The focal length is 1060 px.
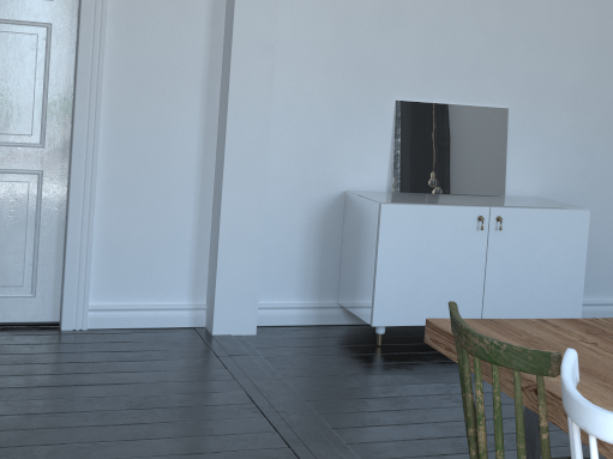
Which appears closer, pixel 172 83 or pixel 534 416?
pixel 534 416

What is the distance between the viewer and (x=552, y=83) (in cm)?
599

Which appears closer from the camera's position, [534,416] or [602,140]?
[534,416]

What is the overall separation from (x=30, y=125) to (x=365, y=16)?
1.79m

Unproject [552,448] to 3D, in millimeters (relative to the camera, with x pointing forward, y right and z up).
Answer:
(3964, 922, -821)

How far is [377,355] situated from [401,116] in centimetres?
134

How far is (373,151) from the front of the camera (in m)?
5.74

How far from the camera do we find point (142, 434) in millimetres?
3939

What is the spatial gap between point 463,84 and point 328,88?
2.61 feet

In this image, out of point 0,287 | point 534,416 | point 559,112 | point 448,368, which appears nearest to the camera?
point 534,416

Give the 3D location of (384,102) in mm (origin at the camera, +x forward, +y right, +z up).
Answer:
(5716, 424, 693)

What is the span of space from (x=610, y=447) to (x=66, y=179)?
391 cm

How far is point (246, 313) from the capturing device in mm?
5464

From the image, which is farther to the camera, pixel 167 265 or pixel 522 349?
pixel 167 265

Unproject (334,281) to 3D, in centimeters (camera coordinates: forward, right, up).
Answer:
(579, 15, -28)

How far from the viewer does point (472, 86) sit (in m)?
5.85

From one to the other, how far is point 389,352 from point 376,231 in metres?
0.60

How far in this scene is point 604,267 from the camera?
6275 mm

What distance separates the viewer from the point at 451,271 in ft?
17.6

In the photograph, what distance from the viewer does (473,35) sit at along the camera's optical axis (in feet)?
19.0

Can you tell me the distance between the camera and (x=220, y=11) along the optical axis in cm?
539

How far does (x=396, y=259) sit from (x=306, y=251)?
64 cm

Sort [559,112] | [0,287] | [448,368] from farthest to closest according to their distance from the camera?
1. [559,112]
2. [0,287]
3. [448,368]
